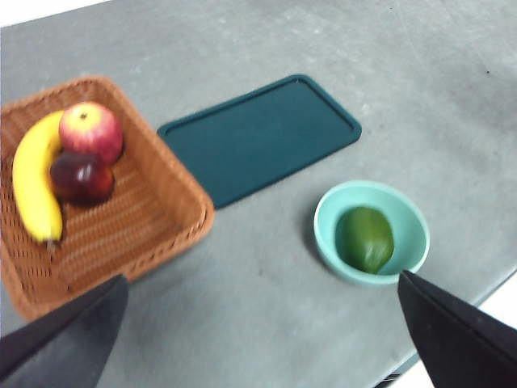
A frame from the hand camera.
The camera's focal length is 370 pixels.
**Compared with the avocado, which side edge of the frame is the banana farther from, right or left?**
right

**If the robot grabbed the banana when it meant to grab the avocado, did it err to the right or left?**
left

**If this photo were printed on thin paper and viewed from the back against a light, which side would the bowl near (409,229) be on, left or right?**
left

**In pixel coordinates with the origin at the top-left and y increasing downward, which has the smaller y value: the banana or the avocado?**
the banana

